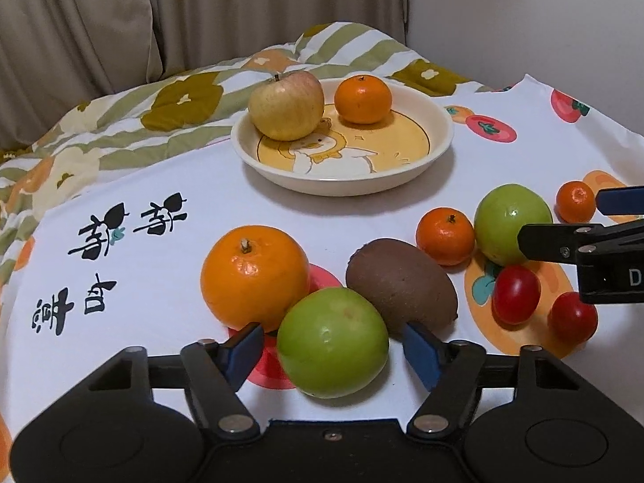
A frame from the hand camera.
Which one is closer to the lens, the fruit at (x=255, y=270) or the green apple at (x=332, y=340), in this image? the green apple
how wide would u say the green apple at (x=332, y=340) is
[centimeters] 4.7cm
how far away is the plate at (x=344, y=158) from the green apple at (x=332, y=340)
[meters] 0.196m
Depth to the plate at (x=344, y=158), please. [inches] 11.2in
